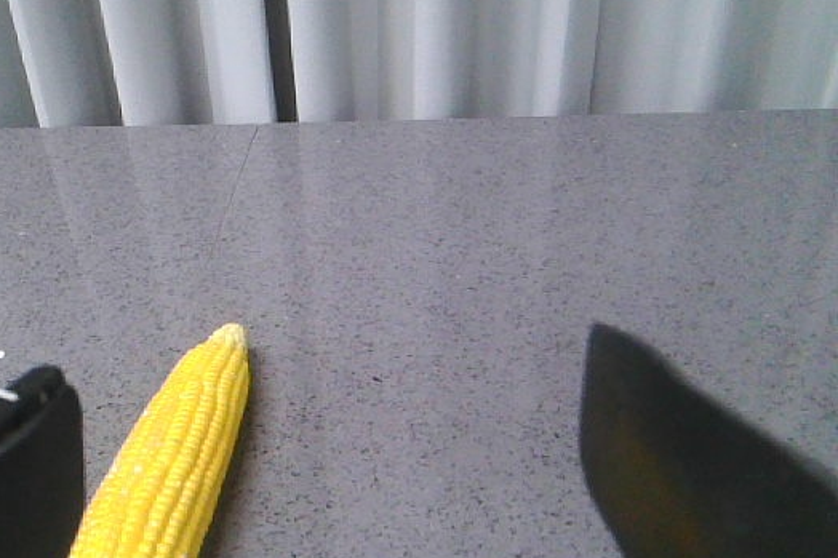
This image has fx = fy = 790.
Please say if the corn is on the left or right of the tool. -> left
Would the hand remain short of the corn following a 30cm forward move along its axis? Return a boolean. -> false
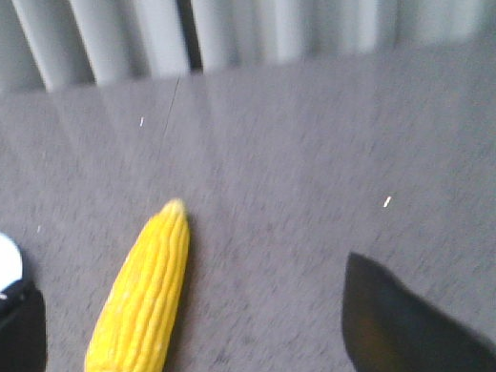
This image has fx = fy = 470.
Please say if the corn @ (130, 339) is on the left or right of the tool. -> left
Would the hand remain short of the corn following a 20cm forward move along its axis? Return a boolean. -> false
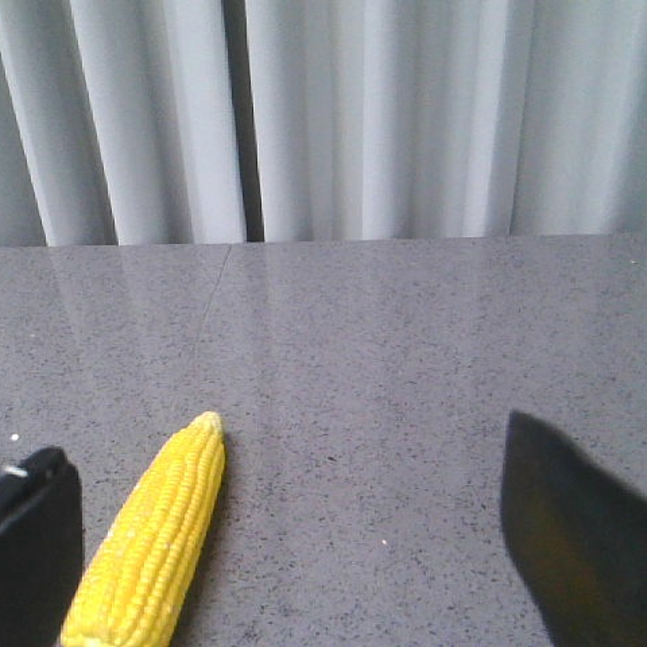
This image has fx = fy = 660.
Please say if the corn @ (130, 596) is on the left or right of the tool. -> left
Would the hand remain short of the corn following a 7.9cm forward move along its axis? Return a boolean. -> true
